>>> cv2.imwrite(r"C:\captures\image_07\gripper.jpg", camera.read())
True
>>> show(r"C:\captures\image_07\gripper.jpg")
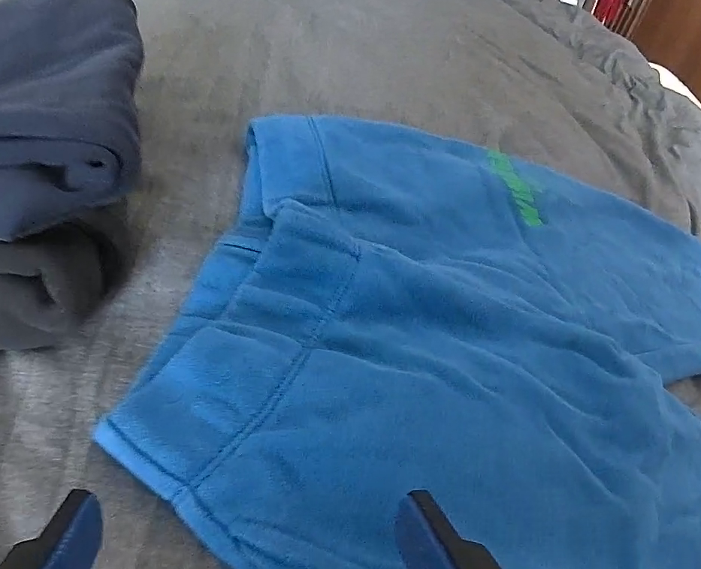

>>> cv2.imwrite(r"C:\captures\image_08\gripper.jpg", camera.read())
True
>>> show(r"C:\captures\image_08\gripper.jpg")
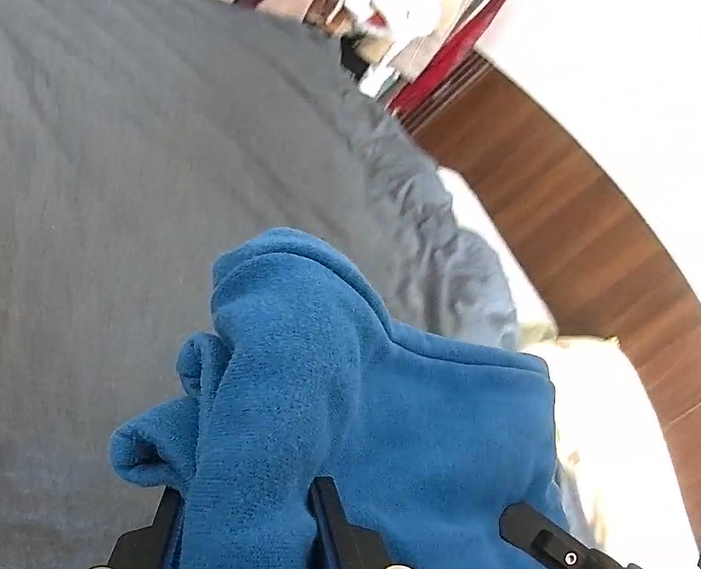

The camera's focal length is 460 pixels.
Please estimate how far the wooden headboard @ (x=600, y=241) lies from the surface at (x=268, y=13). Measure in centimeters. 107.8
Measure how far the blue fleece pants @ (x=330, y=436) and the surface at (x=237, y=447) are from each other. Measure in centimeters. 2.7
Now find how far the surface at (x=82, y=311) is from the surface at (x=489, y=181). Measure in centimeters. 132.2
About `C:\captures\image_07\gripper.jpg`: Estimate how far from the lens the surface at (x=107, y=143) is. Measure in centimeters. 14.4
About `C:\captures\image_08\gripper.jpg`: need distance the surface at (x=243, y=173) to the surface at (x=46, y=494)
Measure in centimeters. 42.1
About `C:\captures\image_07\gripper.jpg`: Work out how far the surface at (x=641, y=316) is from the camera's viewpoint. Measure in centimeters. 28.0
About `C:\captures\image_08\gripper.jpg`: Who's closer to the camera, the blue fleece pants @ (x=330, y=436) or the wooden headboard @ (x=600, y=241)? blue fleece pants
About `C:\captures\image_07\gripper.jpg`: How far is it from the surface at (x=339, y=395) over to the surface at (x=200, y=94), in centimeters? 25.5
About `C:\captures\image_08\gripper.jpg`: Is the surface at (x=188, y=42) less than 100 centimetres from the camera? Yes
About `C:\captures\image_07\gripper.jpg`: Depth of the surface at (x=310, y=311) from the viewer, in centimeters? 19.0
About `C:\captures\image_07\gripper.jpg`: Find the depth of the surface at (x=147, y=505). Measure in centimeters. 12.8
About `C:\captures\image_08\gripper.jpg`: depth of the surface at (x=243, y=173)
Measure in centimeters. 52.3
